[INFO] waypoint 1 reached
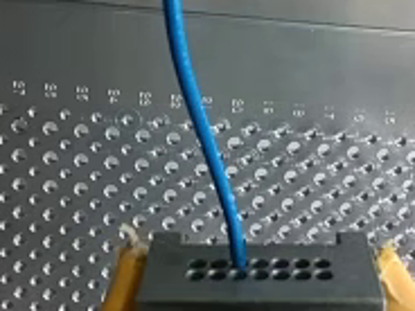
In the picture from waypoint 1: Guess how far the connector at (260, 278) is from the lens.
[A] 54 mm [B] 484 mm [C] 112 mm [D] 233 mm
[C] 112 mm
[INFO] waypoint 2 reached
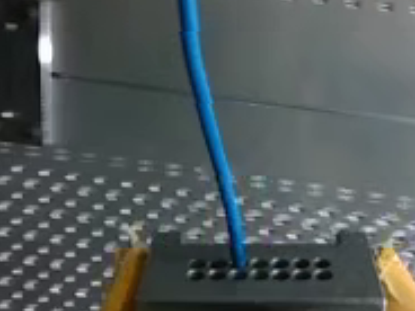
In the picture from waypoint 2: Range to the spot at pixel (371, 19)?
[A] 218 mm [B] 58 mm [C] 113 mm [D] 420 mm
[D] 420 mm
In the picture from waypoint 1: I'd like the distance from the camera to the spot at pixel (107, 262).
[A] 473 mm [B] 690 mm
[A] 473 mm
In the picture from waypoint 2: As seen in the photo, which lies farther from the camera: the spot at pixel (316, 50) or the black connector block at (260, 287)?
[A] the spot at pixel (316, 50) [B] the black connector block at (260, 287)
[A] the spot at pixel (316, 50)
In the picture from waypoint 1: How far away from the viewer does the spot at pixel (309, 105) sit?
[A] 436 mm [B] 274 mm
[A] 436 mm
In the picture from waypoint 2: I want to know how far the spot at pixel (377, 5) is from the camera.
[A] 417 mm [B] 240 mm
[A] 417 mm
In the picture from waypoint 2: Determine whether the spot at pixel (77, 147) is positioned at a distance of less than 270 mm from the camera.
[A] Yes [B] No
[B] No
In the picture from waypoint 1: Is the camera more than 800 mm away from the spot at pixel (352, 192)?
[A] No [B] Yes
[A] No
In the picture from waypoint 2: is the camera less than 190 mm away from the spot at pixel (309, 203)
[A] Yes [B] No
[B] No
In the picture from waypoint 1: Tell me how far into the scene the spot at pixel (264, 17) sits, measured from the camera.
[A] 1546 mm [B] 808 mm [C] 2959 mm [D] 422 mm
[D] 422 mm
